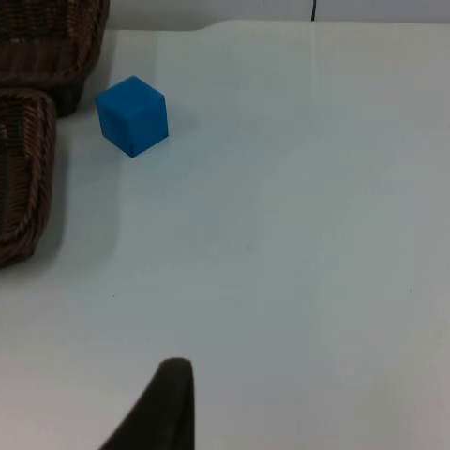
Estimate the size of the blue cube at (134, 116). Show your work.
Physical size: about 6.8 cm
Edges: (115, 84), (151, 145)
Size in pixels = sqrt((151 - 115)^2 + (145 - 84)^2) = 71 px
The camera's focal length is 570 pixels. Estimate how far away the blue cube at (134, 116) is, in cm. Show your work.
Depth = focal length * physical size / size in pixels = 570 * 6.8 / 71 = 54.6 cm
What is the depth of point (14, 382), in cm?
41.6
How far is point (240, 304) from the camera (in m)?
0.457
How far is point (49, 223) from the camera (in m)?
0.515
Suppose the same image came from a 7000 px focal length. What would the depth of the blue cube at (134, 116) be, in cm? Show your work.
Depth = focal length * physical size / size in pixels = 7000 * 6.8 / 71 = 670.4 cm
